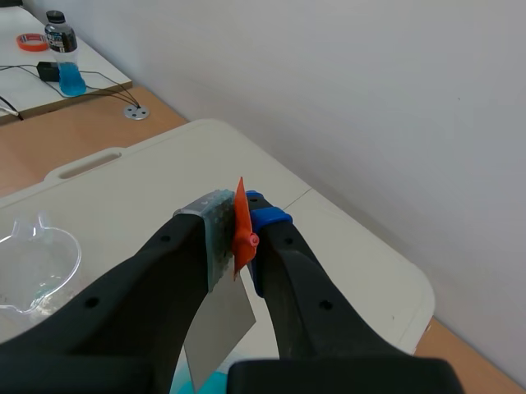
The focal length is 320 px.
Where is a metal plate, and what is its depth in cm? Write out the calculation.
Pixel: (132, 112)
Edge pixels: (123, 112), (149, 112)
Size in the image = 149 - 123 = 26 px
Actual size: about 7.3 cm
Depth = focal length * actual size / size in the image = 320 * 7.3 / 26 = 89.8 cm
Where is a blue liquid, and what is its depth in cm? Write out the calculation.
Pixel: (71, 84)
Edge pixels: (71, 63), (73, 95)
Size in the image = sqrt((73 - 71)^2 + (95 - 63)^2) = 32 px
Actual size: about 9.2 cm
Depth = focal length * actual size / size in the image = 320 * 9.2 / 32 = 92.0 cm
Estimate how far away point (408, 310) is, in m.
0.46
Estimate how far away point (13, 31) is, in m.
1.10
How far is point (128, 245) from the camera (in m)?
0.44
